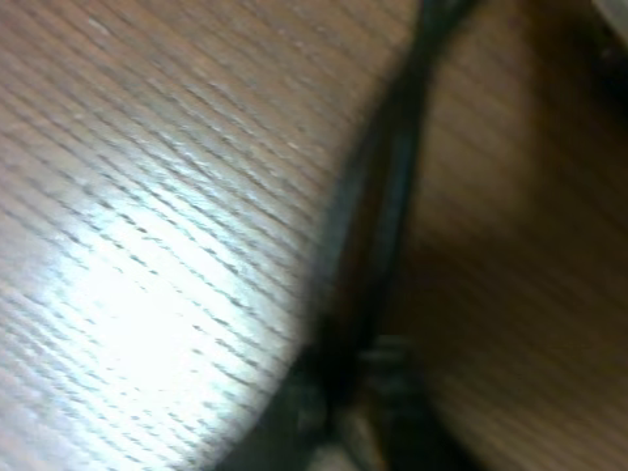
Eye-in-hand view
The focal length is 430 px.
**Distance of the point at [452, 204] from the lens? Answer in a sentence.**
The camera's distance to the point at [452, 204] comes out to 9.0 centimetres.

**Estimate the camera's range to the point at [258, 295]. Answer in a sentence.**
The point at [258, 295] lies at roughly 9.8 centimetres from the camera.

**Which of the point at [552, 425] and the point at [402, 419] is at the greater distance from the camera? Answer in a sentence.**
In this photo, of the point at [552, 425] and the point at [402, 419], the more distant one is the point at [552, 425].

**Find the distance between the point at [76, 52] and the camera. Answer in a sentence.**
The point at [76, 52] appears at a camera distance of 9.1 centimetres.

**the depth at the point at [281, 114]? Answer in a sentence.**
Measured from the camera, the point at [281, 114] is 9.0 centimetres away.

